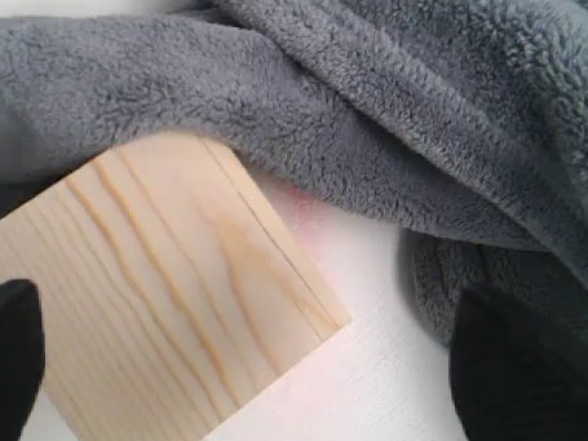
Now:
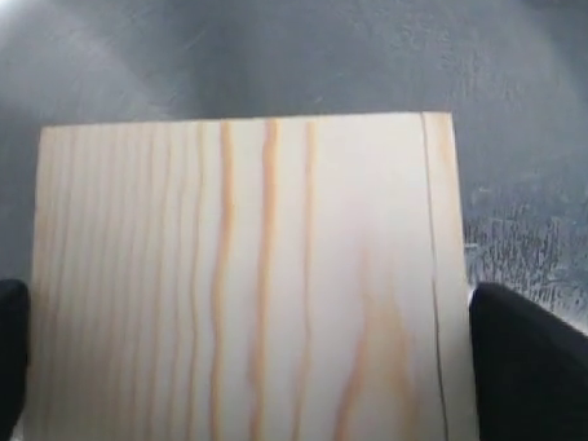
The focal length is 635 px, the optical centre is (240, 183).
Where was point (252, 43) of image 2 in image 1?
out of view
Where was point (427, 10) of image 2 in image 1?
out of view
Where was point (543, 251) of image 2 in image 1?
out of view
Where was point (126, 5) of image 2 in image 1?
out of view
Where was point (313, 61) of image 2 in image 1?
out of view
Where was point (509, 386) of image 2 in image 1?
on the gripper
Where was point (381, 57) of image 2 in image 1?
out of view
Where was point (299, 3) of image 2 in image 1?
out of view
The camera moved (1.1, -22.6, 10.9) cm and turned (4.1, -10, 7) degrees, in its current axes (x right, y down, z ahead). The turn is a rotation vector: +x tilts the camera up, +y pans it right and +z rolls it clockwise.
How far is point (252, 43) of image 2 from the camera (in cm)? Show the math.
Match in image 1: out of view, so can't triangulate
Estimated depth ≈ 20.6 cm
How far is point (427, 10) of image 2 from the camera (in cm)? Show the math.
Match in image 1: out of view, so can't triangulate
Estimated depth ≈ 20.1 cm
